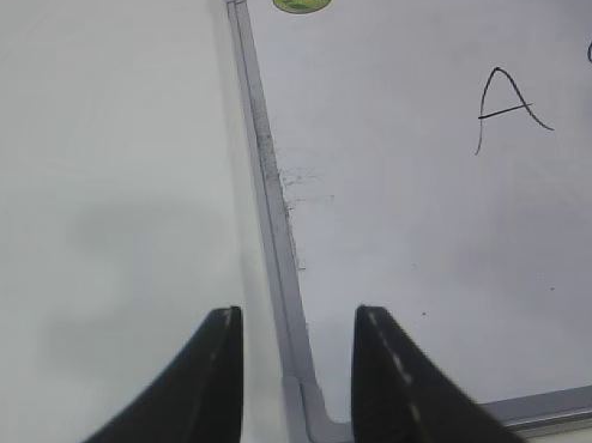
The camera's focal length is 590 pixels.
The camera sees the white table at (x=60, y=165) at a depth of 41.2cm.
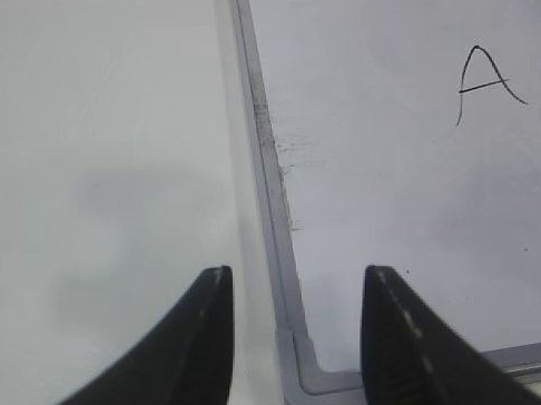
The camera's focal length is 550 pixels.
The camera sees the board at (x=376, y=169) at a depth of 37.3cm.
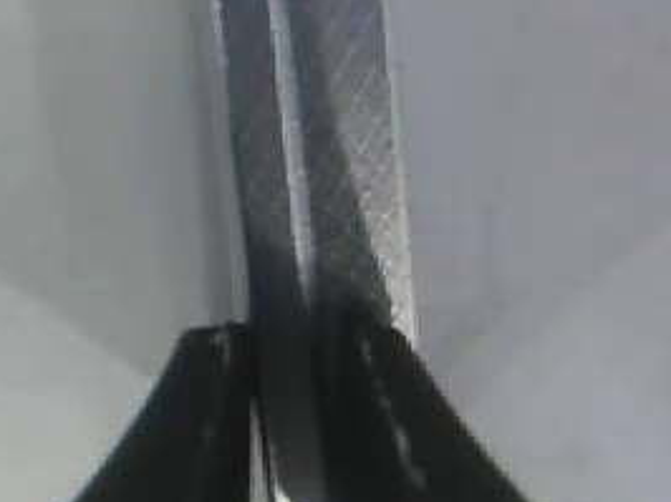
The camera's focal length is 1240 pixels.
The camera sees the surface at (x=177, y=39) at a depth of 11.1cm.
